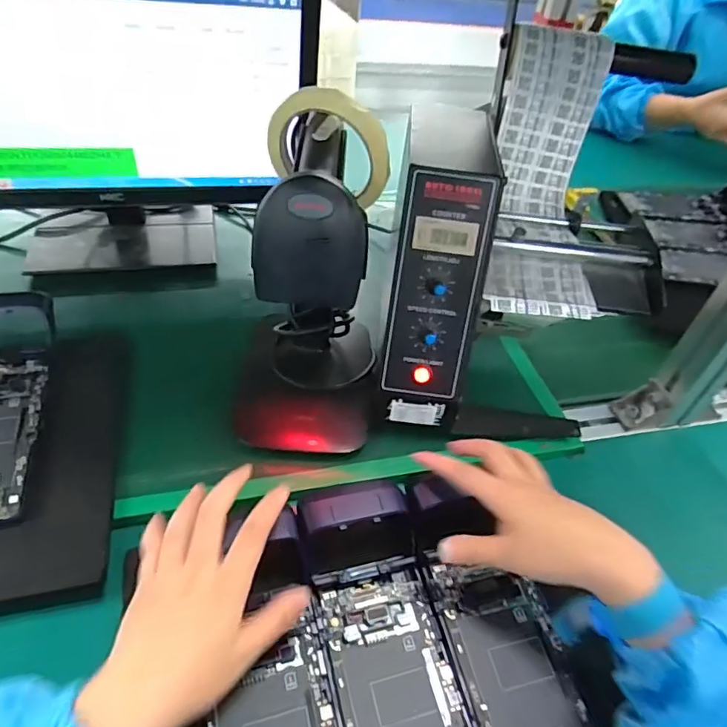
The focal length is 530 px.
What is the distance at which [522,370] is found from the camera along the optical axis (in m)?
0.58

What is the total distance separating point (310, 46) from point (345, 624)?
51.0cm

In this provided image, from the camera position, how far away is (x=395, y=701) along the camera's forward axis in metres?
0.34

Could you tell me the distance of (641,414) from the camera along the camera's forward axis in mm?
560

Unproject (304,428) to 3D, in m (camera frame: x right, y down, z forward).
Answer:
(-0.053, 0.058, 0.474)

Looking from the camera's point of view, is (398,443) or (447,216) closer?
(447,216)

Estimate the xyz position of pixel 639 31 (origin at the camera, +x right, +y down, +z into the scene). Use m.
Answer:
(0.570, -0.687, 1.101)

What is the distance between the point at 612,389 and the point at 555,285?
206mm

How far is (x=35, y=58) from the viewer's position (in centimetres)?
48.6

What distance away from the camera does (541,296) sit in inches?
17.09

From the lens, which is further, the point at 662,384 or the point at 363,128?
the point at 662,384

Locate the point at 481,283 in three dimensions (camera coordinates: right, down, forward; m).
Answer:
(0.094, -0.064, 0.424)

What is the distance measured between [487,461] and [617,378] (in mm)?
292

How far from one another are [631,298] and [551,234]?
0.09 m

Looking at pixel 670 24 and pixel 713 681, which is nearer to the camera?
pixel 713 681

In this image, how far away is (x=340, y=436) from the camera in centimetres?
47.7

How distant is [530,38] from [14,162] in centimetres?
51.4

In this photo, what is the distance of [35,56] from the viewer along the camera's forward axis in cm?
48.3

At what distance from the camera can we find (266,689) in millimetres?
335

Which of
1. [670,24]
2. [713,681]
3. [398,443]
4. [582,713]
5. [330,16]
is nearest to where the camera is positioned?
[713,681]

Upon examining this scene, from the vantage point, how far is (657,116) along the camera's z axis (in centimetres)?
116.4

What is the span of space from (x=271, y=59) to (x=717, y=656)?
1.865ft

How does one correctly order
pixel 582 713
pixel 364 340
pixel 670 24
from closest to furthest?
pixel 582 713
pixel 364 340
pixel 670 24
